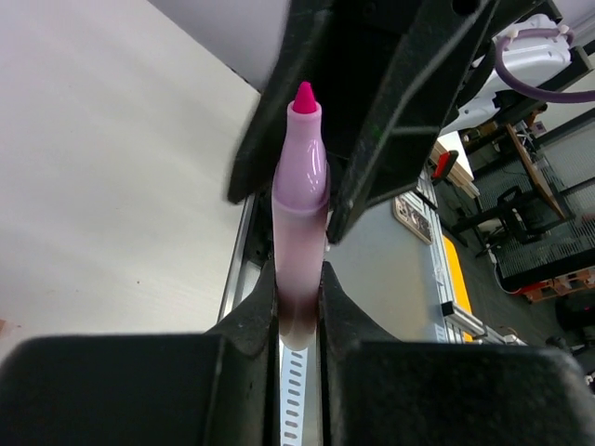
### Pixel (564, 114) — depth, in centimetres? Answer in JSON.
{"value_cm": 385.1}

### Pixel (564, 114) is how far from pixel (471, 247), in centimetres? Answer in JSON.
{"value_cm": 183.9}

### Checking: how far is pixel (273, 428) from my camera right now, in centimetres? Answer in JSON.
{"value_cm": 8.8}

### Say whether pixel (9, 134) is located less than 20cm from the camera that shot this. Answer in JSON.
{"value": false}

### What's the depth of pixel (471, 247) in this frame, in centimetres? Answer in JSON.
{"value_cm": 353.9}

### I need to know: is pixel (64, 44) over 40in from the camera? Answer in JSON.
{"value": false}

